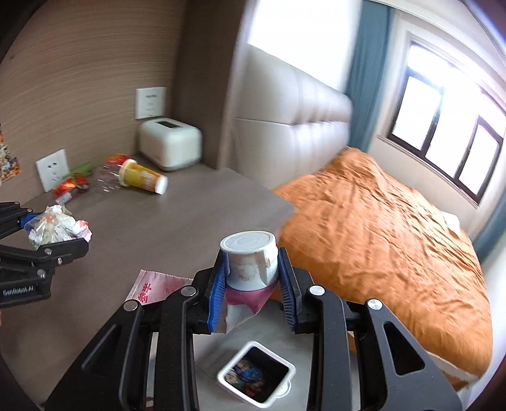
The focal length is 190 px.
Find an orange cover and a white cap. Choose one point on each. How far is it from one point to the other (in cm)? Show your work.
Orange cover: at (366, 236), depth ≈ 76.9 cm
White cap: at (246, 242), depth ≈ 9.9 cm
Gap across the image ≈ 53.8 cm
Depth gap = 76.9 - 9.9 = 67.0 cm
Total distance = √(gap across the image² + depth gap²) = √(53.8² + 67.0²) = 85.9 cm
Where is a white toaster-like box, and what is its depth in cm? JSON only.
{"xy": [171, 143], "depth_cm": 36.6}
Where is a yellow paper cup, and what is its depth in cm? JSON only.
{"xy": [134, 174], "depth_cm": 31.3}
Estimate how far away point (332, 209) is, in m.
0.866
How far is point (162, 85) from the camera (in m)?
0.403
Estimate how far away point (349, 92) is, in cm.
156.0
